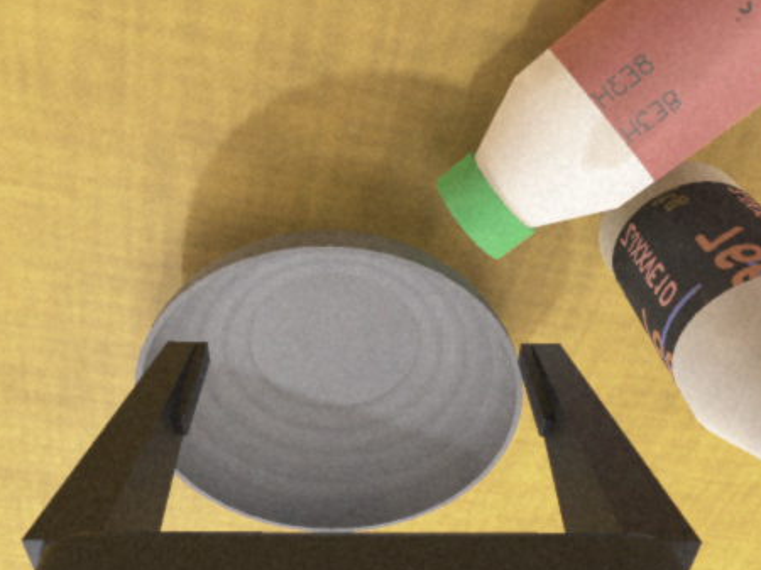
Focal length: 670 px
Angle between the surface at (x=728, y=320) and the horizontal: 89°
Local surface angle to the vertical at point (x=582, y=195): 63°
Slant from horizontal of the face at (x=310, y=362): 0°
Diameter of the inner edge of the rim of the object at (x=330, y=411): 124 mm
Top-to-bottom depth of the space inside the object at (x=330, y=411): 35 mm
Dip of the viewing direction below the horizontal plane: 56°
